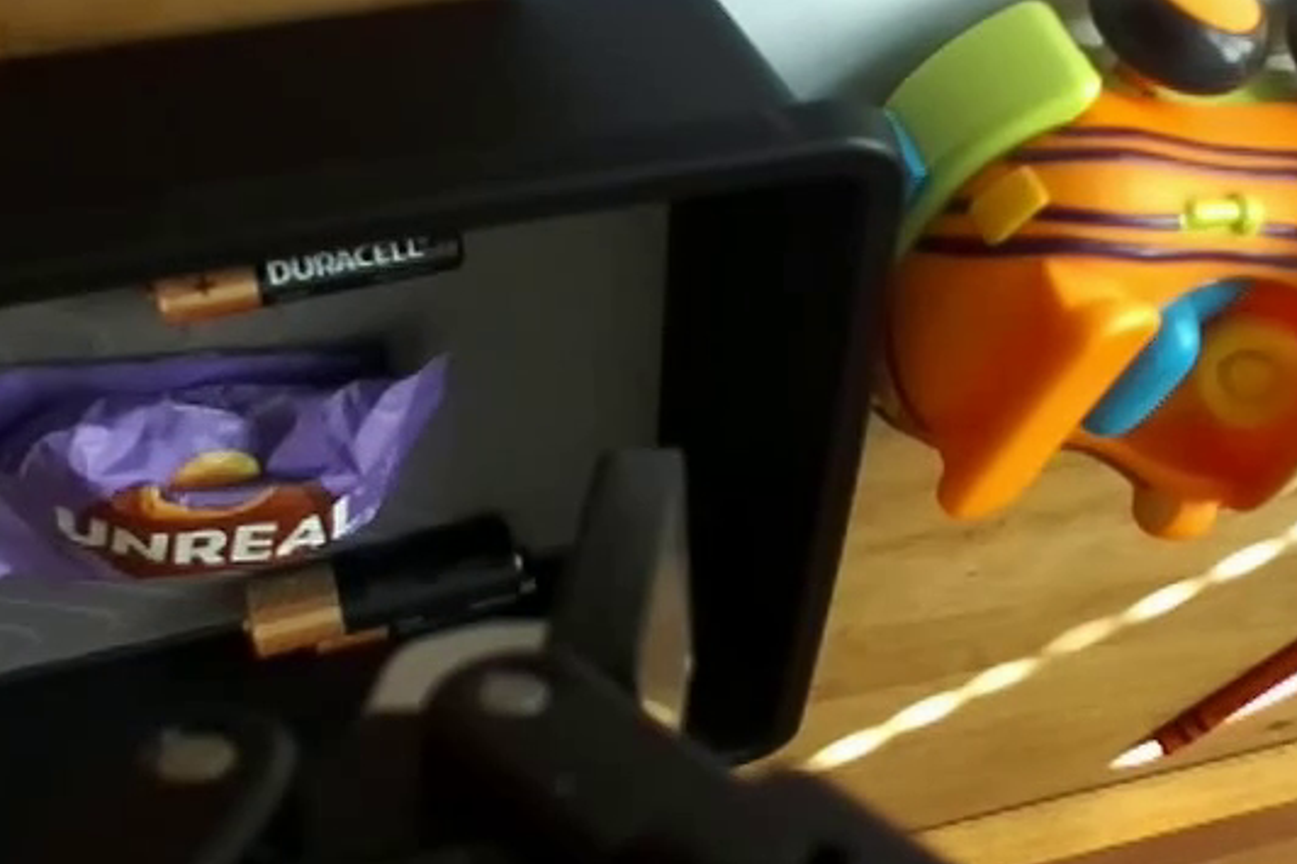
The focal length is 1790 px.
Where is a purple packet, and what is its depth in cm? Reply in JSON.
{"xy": [195, 463], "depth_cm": 26.5}
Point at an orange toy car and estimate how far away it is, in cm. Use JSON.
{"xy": [1200, 268], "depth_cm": 26.3}
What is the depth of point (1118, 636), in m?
0.492
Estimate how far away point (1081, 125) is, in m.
0.262
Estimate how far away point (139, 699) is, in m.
0.326
